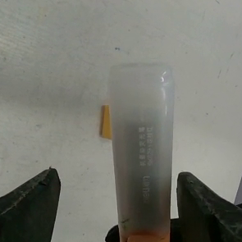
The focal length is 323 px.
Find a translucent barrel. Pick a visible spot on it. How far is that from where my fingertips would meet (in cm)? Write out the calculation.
Where the fingertips would meet: pixel (116, 177), depth ~ 14.9 cm
Translucent barrel: pixel (141, 138), depth ~ 11.9 cm
Forward = object depth - fingertip depth = 11.9 - 14.9 = -3.0 cm
Right of the fingertips ~ 1.0 cm
Down from the fingertips ~ -1.8 cm
Straight-line distance = sqrt(forward**2 + right**2 + down**2) = sqrt((-3.0)**2 + 1.0**2 + (-1.8)**2) = 3.6 cm
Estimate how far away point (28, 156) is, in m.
0.339
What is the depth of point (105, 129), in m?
0.397
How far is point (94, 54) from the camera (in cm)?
36.2
